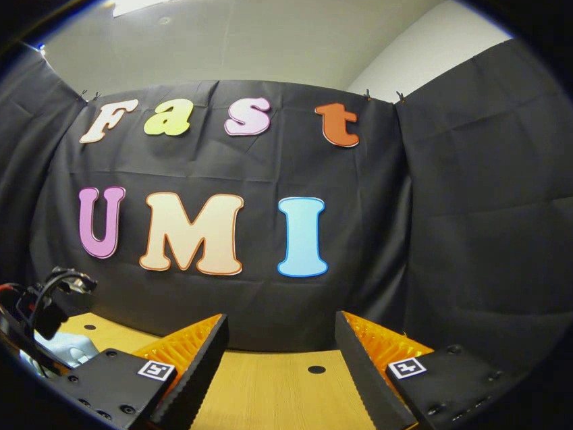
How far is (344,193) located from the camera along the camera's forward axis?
78.2cm

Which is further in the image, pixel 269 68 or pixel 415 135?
pixel 269 68

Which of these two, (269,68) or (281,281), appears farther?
(269,68)

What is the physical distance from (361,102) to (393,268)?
2.916ft

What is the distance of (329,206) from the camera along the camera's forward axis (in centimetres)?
76.5

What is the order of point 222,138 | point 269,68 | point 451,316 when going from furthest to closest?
1. point 269,68
2. point 222,138
3. point 451,316

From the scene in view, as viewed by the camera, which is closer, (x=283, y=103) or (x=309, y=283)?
(x=309, y=283)

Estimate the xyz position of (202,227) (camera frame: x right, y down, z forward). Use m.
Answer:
(-0.278, 0.047, 0.674)

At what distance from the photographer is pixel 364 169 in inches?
32.10

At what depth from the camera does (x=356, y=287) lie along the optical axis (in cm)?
73.0

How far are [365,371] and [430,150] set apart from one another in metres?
0.94

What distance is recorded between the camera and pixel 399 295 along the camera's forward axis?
75.3 centimetres

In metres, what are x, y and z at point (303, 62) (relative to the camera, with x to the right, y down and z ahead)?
(0.160, -1.590, 1.513)

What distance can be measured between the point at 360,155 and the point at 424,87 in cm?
56.1

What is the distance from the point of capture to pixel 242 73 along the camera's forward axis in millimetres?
1664

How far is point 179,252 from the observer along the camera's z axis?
0.64m

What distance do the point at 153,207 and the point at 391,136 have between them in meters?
1.05

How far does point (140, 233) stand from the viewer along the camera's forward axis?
624mm

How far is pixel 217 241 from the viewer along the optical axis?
0.68 m

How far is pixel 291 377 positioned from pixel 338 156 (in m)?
0.91

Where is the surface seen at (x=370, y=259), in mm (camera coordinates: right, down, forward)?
(318, 188, 754)

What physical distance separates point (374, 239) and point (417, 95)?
2.710 feet

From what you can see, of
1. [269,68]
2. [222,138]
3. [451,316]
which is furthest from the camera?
[269,68]
